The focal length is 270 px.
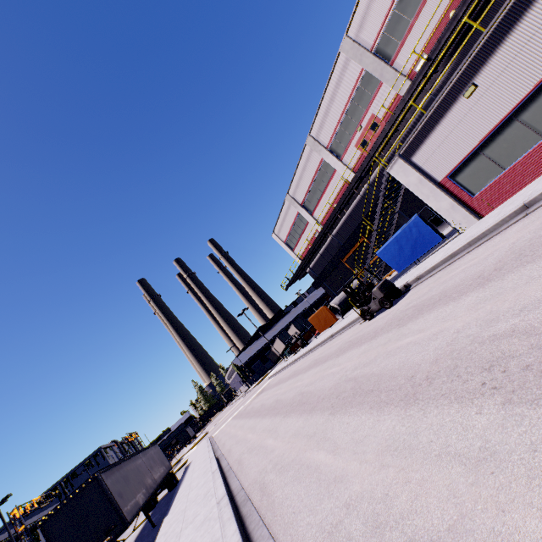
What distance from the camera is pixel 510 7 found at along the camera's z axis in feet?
29.0

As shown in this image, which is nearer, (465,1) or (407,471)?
(407,471)

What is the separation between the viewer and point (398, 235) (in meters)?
16.0

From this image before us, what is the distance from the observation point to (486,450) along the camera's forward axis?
9.09 feet

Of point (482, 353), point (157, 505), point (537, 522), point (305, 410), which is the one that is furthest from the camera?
point (157, 505)

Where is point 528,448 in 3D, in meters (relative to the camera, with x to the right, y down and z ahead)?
(2.33, 1.61, 2.46)

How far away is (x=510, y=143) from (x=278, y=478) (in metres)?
14.2

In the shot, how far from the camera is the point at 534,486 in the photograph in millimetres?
2168

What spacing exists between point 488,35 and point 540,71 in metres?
2.17

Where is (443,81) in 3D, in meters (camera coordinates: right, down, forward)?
(10.97, -12.05, 17.25)

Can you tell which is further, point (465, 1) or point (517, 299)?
point (465, 1)

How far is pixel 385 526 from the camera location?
296cm

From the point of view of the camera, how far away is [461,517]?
2.41m

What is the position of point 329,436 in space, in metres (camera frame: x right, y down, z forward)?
(1.31, 3.75, 6.14)

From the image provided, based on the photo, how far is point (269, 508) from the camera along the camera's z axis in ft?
17.9

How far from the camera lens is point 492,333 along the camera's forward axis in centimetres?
445

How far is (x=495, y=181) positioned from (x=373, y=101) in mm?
13225

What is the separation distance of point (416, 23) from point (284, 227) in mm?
24115

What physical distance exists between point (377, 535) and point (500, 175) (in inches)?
539

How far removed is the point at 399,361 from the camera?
6.59m

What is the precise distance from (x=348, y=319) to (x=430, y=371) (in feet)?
52.9

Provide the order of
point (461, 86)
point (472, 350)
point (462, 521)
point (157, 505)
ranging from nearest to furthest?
1. point (462, 521)
2. point (472, 350)
3. point (461, 86)
4. point (157, 505)

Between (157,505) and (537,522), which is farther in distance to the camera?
(157,505)
